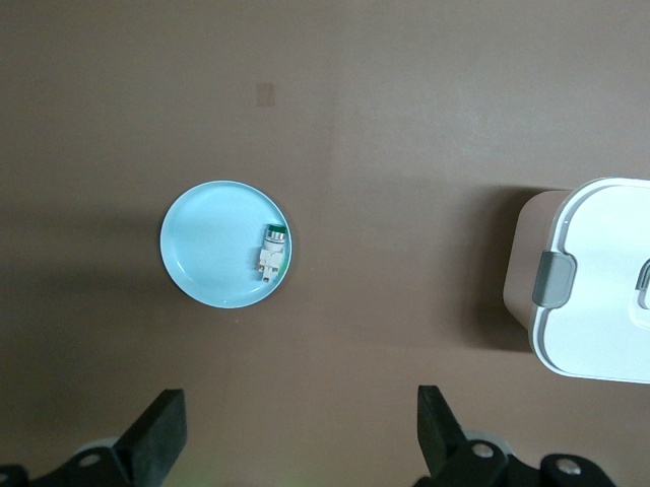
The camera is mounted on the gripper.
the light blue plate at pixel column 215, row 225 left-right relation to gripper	Left
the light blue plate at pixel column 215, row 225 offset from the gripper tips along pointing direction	16.0 in
